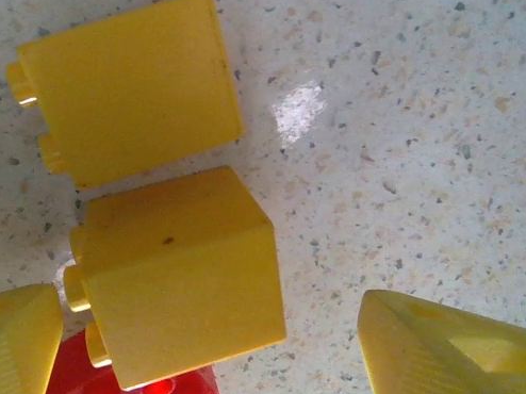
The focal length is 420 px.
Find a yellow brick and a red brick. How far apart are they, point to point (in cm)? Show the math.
Yellow brick: at (178, 276), depth ≈ 8.1 cm
Red brick: at (155, 392), depth ≈ 10.0 cm
Gap in the image plane ≈ 3.5 cm
Depth gap = 10.0 − 8.1 = 1.9 cm
Total distance = √(gap in the image plane² + depth gap²) = √(3.5² + 1.9²) = 4.0 cm
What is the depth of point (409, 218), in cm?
13.0
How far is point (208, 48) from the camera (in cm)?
8.2
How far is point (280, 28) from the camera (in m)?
0.100
